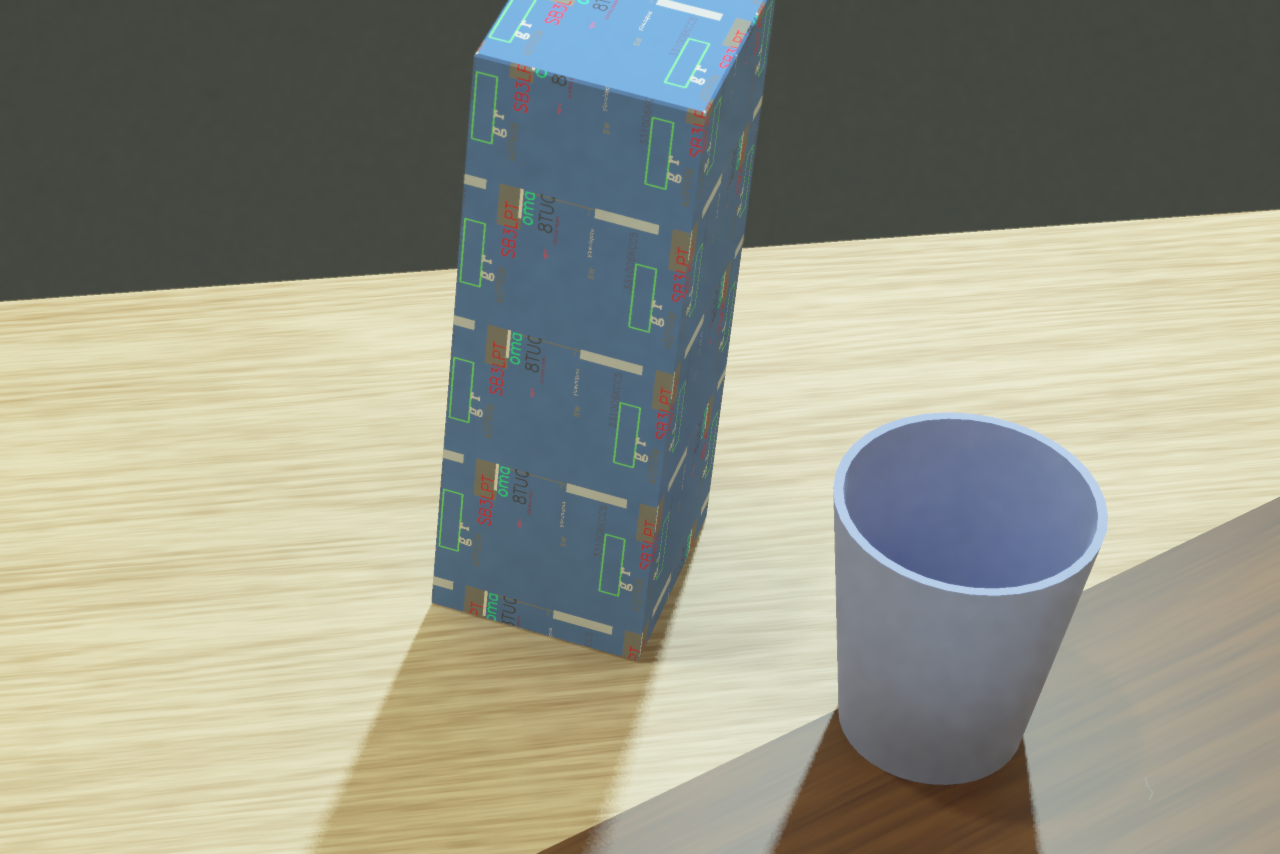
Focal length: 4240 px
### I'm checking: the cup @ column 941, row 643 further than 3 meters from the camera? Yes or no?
no

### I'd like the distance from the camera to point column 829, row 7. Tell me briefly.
Roughly 3.14 meters from the viewpoint.

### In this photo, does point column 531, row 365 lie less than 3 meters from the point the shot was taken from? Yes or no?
yes

